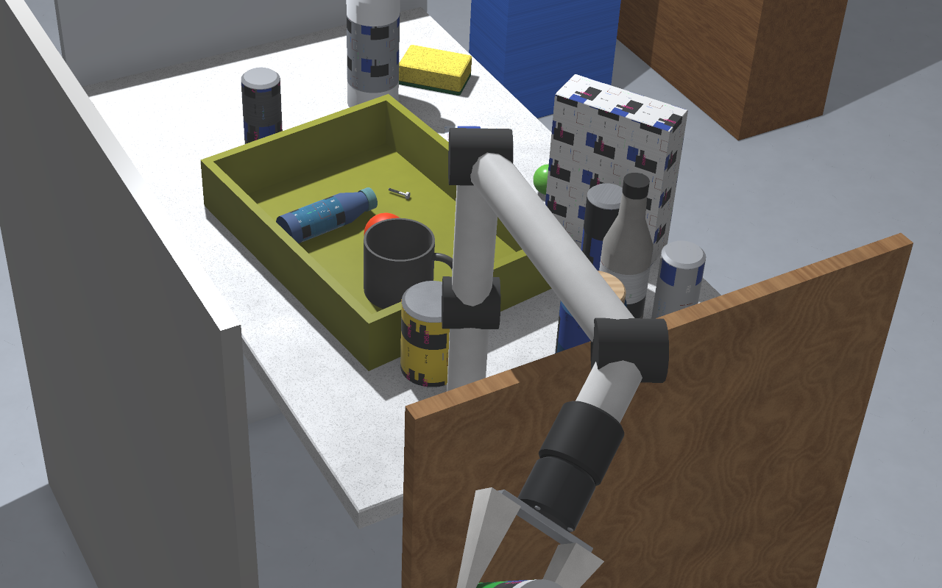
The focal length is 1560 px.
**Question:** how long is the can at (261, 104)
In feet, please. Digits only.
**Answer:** 0.3

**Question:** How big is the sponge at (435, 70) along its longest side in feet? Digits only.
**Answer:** 0.4

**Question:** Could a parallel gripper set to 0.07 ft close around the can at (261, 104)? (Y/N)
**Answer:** N

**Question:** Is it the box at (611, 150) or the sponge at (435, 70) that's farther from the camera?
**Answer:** sponge

